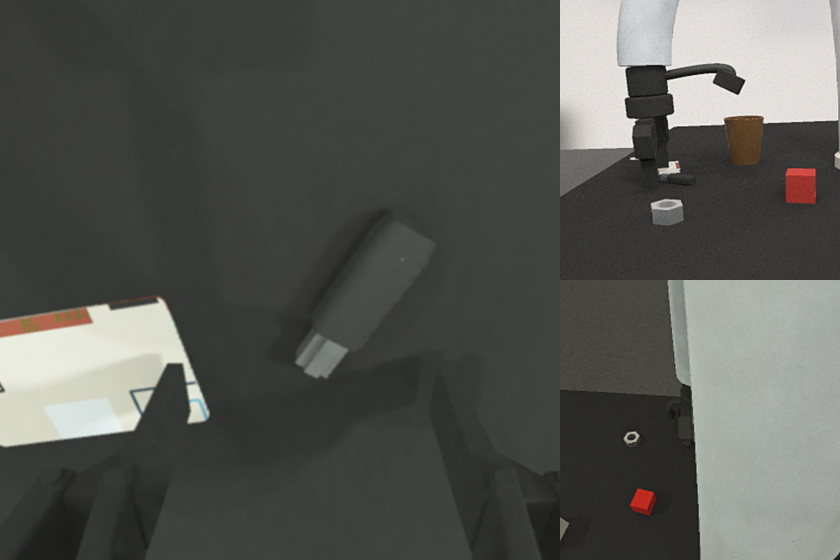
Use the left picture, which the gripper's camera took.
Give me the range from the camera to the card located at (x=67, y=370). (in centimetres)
17.2
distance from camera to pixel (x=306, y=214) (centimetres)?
13.7
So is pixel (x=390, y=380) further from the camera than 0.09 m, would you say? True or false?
true
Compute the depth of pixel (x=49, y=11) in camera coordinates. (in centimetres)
11.9
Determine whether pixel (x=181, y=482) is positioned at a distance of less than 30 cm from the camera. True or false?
true
